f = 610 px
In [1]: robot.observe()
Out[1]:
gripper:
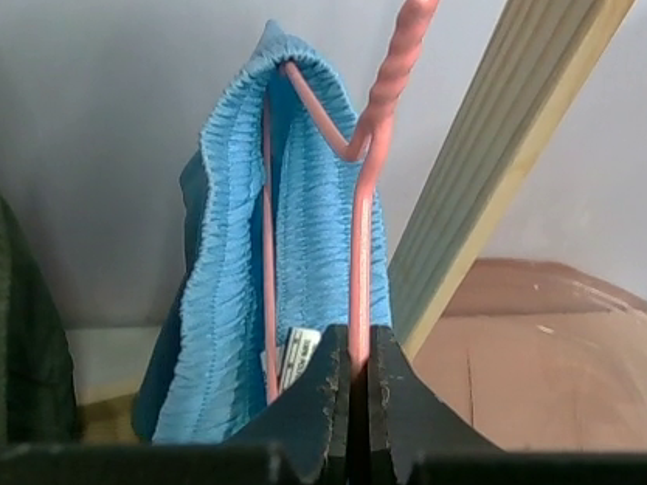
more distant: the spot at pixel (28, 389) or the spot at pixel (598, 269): The spot at pixel (598, 269).
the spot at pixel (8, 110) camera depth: 45.0 cm.
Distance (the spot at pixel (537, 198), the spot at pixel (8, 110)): 48.5 cm.
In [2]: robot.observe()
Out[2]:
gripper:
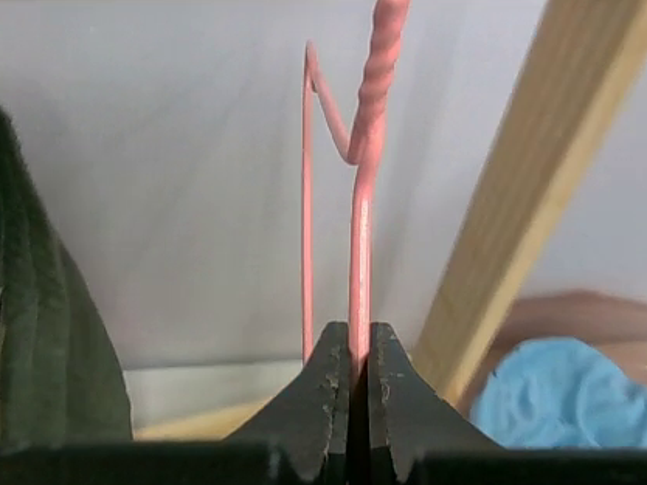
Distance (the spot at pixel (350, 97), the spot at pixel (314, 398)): 38.6 cm.
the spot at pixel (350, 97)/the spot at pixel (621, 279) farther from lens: The spot at pixel (621, 279).
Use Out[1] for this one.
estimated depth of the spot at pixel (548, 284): 72.3 cm.
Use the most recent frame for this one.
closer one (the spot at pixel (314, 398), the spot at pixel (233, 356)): The spot at pixel (314, 398).
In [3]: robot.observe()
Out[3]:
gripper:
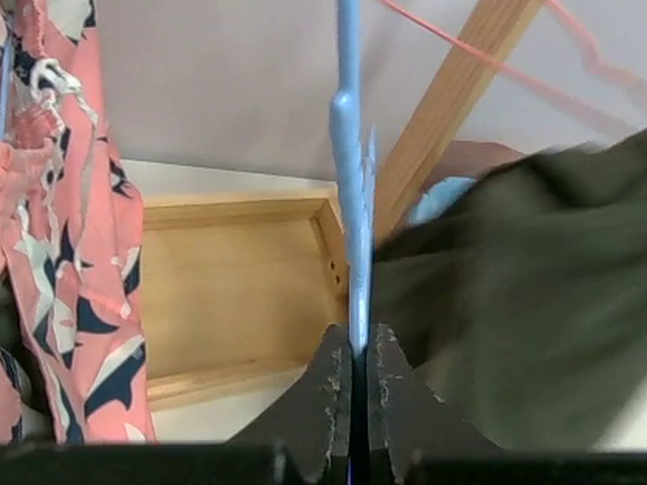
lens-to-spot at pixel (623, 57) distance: 78.5 cm.
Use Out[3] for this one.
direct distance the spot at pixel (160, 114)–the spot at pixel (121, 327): 30.9 cm.
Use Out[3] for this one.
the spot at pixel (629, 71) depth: 80.9 cm.
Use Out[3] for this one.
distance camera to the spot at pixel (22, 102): 34.1 cm.
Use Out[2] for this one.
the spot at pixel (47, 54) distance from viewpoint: 40.9 cm.
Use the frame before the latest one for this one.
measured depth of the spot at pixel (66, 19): 39.3 cm.
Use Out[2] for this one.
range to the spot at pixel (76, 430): 33.7 cm.
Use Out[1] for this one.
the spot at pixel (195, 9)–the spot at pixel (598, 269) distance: 59.3 cm.
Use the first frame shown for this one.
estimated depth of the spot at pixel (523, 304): 75.1 cm.
